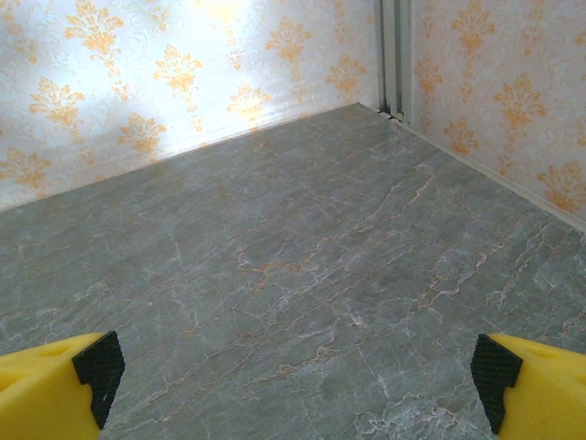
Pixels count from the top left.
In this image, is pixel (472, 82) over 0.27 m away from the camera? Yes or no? Yes
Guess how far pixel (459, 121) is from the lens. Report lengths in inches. 16.9 in
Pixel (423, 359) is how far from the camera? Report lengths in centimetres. 19.0 cm
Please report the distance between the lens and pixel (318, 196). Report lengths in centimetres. 33.5 cm
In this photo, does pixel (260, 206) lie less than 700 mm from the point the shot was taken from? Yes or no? Yes
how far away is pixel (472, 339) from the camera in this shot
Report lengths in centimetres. 19.4 cm
